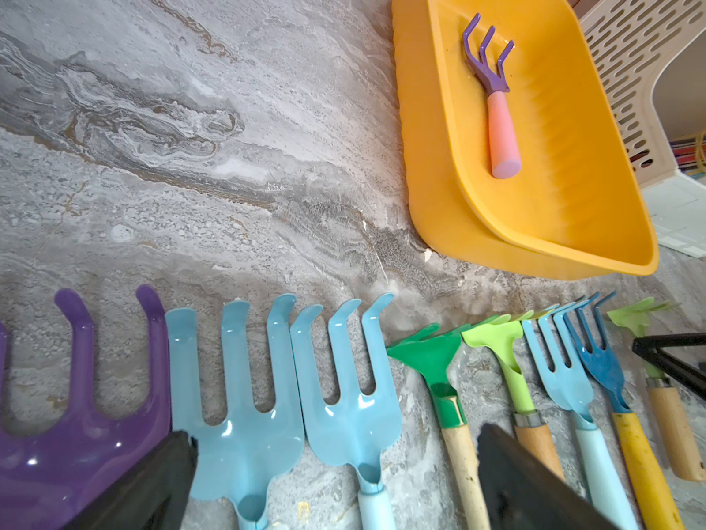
Is the yellow-orange storage box at pixel 560,256 more than 4 inches from where the picture was taken? True or false? true
Which sits closer to the camera, the hand rake at pixel 497,119 or the spot at pixel 290,481, in this frame? the spot at pixel 290,481
The spot at pixel 25,362 or the spot at pixel 399,206: which one is nearer the camera? the spot at pixel 25,362
Camera-wise, the spot at pixel 324,366 or the spot at pixel 666,40, which is closer? the spot at pixel 324,366
From where this photo was taken, how far away is the spot at pixel 19,215? In inches, please. ~5.4 inches
the spot at pixel 139,434 further than 4 inches from cam
True or false? true
